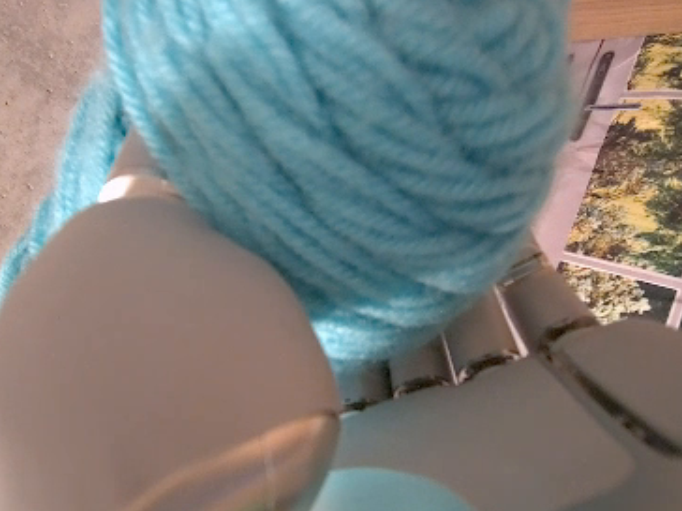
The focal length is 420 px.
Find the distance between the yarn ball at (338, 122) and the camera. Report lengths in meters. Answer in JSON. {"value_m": 0.069}
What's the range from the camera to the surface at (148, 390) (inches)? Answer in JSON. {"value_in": 2.0}
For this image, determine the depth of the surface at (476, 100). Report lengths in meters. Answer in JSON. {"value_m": 0.073}
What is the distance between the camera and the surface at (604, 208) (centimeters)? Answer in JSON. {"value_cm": 47.4}
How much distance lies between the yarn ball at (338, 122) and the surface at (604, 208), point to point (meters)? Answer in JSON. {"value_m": 0.504}
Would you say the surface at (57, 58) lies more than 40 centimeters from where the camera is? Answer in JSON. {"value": true}
